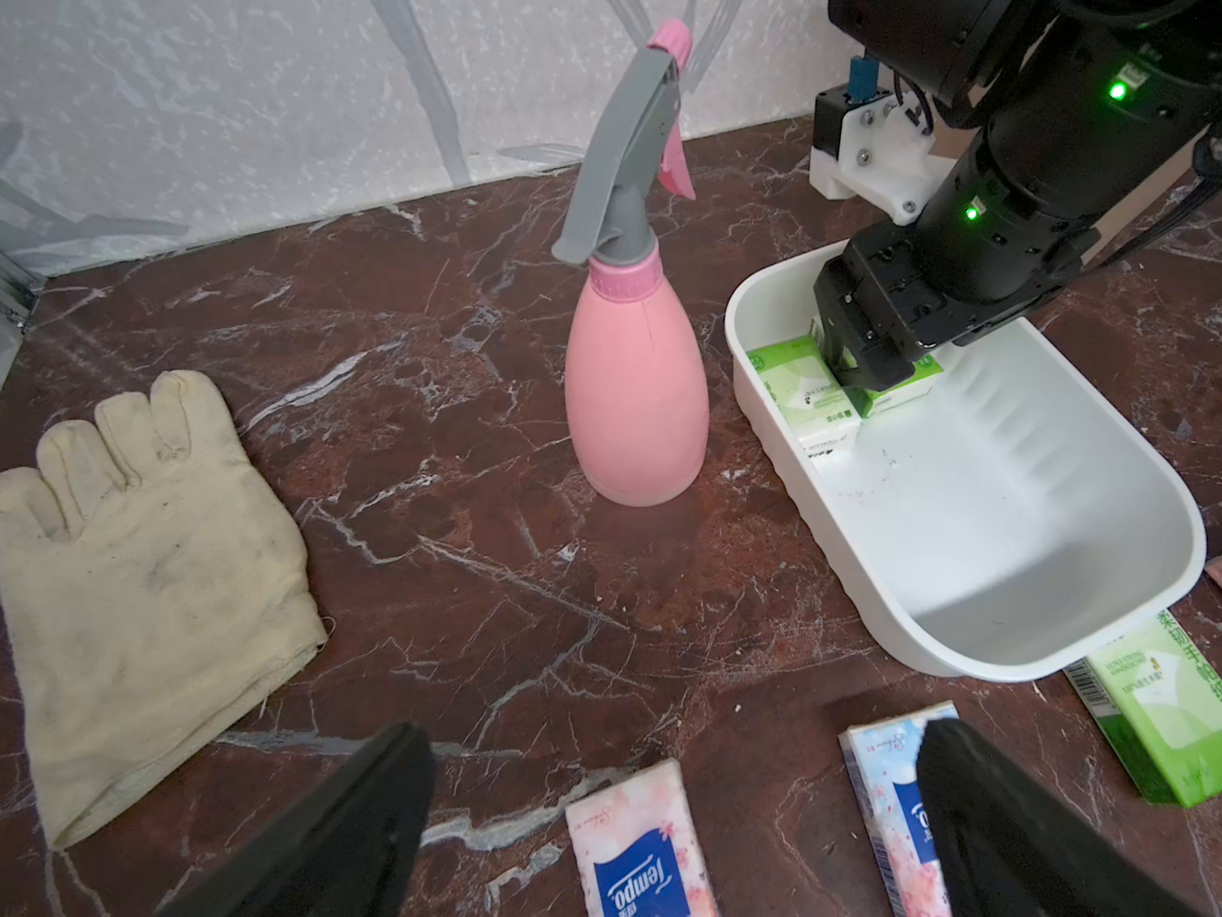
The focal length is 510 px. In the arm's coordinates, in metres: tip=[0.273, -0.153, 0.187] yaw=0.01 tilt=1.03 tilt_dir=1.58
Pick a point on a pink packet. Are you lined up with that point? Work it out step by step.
Pink packet: pixel (642, 867)
Where the gripper would land if lowered straight down: (676, 776)
Gap right in the image ≈ -0.014 m
Gap up in the image ≈ -0.030 m
Image right, in the arm's axes = (cos(yaw), sin(yaw)) = (cos(0.01), sin(0.01)) = (1.000, 0.010)
Image up, in the arm's axes = (-sin(yaw), cos(yaw)) = (-0.010, 1.000)
Move = gap right × image right + gap up × image up = -0.014 × (1.000, 0.010) + (-0.030) × (-0.010, 1.000) = (-0.014, -0.030) m
New position = tip + move = (0.273, -0.153) + (-0.014, -0.030) = (0.259, -0.183) m
Length of the move = √((-0.014)² + (-0.030)²) = 0.033 m
Lined up (within 0.02 m)? 0.033 ≥ 0.02, so no
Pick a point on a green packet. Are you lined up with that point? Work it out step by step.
Green packet: pixel (1182, 733)
Where the gripper would land if lowered straight down: (676, 776)
Gap right in the image ≈ 0.225 m
Gap up in the image ≈ 0.014 m
Image right, in the arm's axes = (cos(yaw), sin(yaw)) = (cos(0.01), sin(0.01)) = (1.000, 0.010)
Image up, in the arm's axes = (-sin(yaw), cos(yaw)) = (-0.010, 1.000)
Move = gap right × image right + gap up × image up = 0.225 × (1.000, 0.010) + 0.014 × (-0.010, 1.000) = (0.225, 0.016) m
New position = tip + move = (0.273, -0.153) + (0.225, 0.016) = (0.498, -0.137) m
Length of the move = √(0.225² + 0.016²) = 0.226 m
Lined up (within 0.02 m)? 0.226 ≥ 0.02, so no
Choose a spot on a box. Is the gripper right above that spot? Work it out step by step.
Box: pixel (882, 746)
Where the gripper would land if lowered straight down: (676, 776)
Gap right in the image ≈ 0.092 m
Gap up in the image ≈ 0.010 m
Image right, in the arm's axes = (cos(yaw), sin(yaw)) = (cos(0.01), sin(0.01)) = (1.000, 0.010)
Image up, in the arm's axes = (-sin(yaw), cos(yaw)) = (-0.010, 1.000)
Move = gap right × image right + gap up × image up = 0.092 × (1.000, 0.010) + 0.010 × (-0.010, 1.000) = (0.092, 0.011) m
New position = tip + move = (0.273, -0.153) + (0.092, 0.011) = (0.365, -0.142) m
Length of the move = √(0.092² + 0.011²) = 0.093 m
Lined up (within 0.02 m)? 0.093 ≥ 0.02, so no
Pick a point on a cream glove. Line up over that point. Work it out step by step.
Cream glove: pixel (143, 539)
Where the gripper would land if lowered straight down: (676, 776)
Gap right in the image ≈ -0.318 m
Gap up in the image ≈ 0.116 m
Image right, in the arm's axes = (cos(yaw), sin(yaw)) = (cos(0.01), sin(0.01)) = (1.000, 0.010)
Image up, in the arm's axes = (-sin(yaw), cos(yaw)) = (-0.010, 1.000)
Move = gap right × image right + gap up × image up = -0.318 × (1.000, 0.010) + 0.116 × (-0.010, 1.000) = (-0.319, 0.113) m
New position = tip + move = (0.273, -0.153) + (-0.319, 0.113) = (-0.046, -0.040) m
Length of the move = √((-0.319)² + 0.113²) = 0.338 m
Lined up already (within 0.02 m)? 0.338 ≥ 0.02, so no
